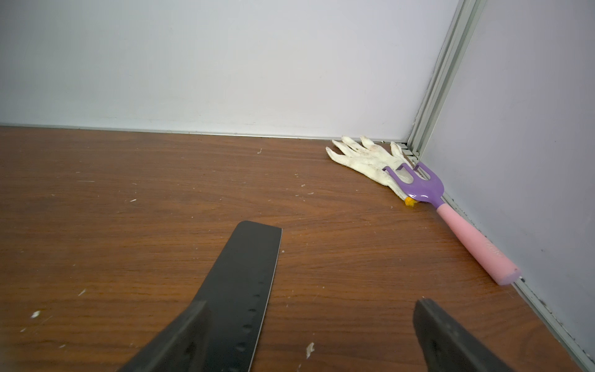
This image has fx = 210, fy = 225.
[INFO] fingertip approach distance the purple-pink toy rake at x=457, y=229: 16.1 centimetres.
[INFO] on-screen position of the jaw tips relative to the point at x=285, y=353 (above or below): Above.
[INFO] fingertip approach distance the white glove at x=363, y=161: 32.0 centimetres.
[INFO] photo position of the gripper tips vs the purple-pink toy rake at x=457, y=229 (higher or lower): Lower.
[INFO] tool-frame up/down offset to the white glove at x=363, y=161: 5.3 centimetres down.
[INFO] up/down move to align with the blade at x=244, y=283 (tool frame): 8.4 centimetres down.
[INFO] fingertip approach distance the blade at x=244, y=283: 8.1 centimetres.
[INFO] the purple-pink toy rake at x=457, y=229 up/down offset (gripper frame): 8.2 centimetres down.
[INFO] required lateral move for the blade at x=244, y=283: Left.
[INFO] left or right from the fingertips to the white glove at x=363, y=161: Right.
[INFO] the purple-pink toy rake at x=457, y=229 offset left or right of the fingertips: 20.0 centimetres right.
